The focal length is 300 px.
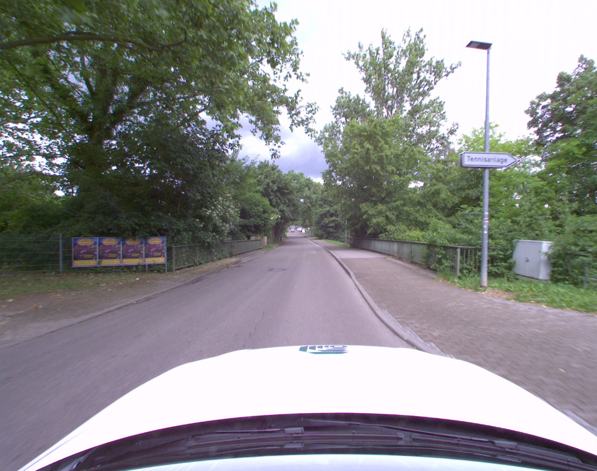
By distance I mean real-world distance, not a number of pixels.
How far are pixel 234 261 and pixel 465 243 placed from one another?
36.8ft

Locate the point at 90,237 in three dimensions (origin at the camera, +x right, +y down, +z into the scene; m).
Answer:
(-7.18, 0.07, 10.87)

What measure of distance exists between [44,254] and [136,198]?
3.47 metres

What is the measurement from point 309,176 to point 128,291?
69.8m

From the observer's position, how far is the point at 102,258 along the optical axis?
1100 centimetres

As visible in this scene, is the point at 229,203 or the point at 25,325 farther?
the point at 229,203

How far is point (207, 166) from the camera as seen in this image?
1104 centimetres

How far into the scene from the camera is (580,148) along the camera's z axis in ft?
50.6

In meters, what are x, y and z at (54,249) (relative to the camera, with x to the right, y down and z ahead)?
(-8.72, 0.50, 11.31)

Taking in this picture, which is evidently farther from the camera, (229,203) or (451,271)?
(229,203)

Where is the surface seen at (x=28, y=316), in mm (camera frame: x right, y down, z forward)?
(-5126, 1525, 6051)

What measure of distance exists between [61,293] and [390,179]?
20.3m

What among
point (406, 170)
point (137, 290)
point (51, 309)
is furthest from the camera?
point (406, 170)

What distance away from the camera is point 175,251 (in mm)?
11900

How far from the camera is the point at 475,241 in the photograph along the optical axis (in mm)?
8687

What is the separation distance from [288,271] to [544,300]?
27.7ft

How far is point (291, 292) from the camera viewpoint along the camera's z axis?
795cm

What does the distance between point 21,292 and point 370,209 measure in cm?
1945

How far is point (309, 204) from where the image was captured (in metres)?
72.9

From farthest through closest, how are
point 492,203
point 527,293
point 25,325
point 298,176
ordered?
point 298,176 > point 492,203 > point 527,293 > point 25,325

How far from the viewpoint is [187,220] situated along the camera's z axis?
487 inches

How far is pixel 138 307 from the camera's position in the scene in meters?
6.82

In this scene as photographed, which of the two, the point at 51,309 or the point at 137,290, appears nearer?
the point at 51,309
